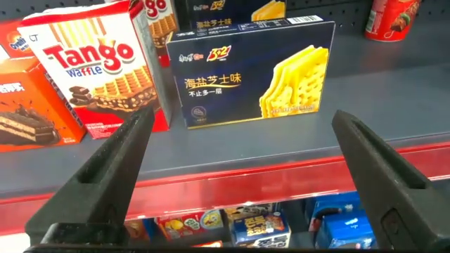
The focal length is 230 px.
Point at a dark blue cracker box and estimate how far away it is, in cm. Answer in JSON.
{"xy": [254, 74], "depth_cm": 22.3}
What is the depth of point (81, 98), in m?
0.21
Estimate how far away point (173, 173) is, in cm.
21.5
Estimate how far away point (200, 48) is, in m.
0.21
